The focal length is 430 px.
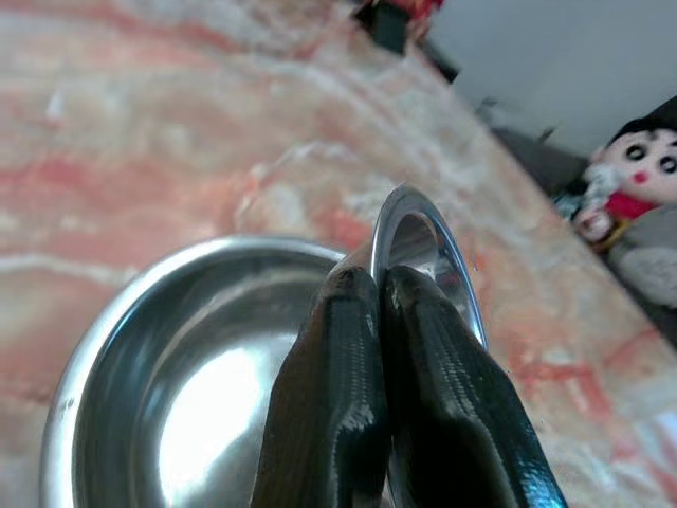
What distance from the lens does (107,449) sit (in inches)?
5.17

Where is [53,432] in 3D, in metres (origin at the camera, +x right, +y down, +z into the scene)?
(-0.082, 0.051, 0.121)

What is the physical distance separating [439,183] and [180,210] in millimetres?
275

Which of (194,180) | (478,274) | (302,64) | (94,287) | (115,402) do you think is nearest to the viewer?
(115,402)

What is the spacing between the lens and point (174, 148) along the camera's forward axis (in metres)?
0.29

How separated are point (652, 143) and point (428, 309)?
59.10 inches

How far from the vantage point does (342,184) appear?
1.154ft

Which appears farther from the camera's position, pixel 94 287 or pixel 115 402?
pixel 94 287

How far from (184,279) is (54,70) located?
0.22 metres

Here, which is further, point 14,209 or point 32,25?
point 32,25

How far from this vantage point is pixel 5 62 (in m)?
0.27

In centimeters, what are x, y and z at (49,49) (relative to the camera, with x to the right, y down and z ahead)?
(-21.0, -14.6, 30.3)

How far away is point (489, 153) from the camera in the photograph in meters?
0.57

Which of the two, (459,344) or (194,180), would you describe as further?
(194,180)

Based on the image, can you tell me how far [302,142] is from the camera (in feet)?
1.21

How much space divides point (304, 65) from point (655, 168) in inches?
47.20

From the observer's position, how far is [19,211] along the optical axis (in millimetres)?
209

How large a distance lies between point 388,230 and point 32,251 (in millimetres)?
177

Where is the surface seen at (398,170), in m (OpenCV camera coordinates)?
(0.053, -0.080, 0.415)

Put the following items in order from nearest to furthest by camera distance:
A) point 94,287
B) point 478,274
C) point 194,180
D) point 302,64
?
point 94,287, point 194,180, point 478,274, point 302,64

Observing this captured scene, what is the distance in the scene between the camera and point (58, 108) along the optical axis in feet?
0.88

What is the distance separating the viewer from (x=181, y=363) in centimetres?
16.9

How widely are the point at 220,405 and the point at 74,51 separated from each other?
293mm
